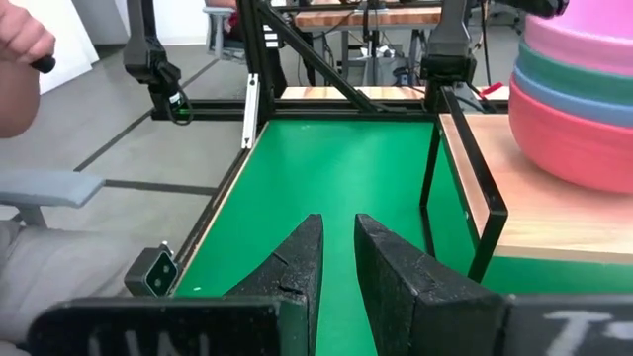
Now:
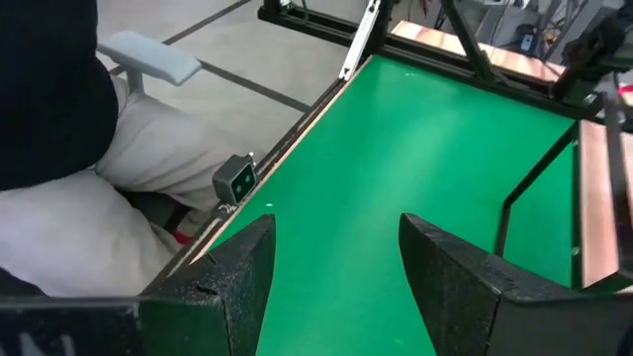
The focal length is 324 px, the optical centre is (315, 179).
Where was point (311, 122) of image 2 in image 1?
[224, 195]
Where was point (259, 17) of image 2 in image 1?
[154, 118]
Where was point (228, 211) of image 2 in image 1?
hidden
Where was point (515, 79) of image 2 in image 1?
[394, 105]
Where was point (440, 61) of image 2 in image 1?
[328, 109]
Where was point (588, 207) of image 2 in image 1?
[465, 176]
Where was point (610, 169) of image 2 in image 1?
[464, 139]
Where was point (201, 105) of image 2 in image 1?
[123, 223]
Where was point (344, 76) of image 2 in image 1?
[247, 146]
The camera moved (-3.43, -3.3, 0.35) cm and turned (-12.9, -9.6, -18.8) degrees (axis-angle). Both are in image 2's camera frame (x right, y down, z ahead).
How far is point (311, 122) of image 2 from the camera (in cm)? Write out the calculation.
In image 1: (224, 195)
Lens distortion: small
Corrected for the turn = (224, 195) rotated by (12.9, 9.6, 18.8) degrees = (290, 102)
Shift in x = 290 - 311 = -21 px
Pixels from centre = 290 - 315 = -25 px
Depth = (focal length * move right - pixels from centre * move ahead) / shift = (324 * (-3.43) - (-25) * 0.35) / (-21) = (-1111.32 - (-8.75)) / (-21) = -1102.57 / (-21) = 52.5 cm
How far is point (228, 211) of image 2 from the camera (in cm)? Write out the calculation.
In image 1: hidden, so can't triangulate
Depth by eye ~ 40.0 cm
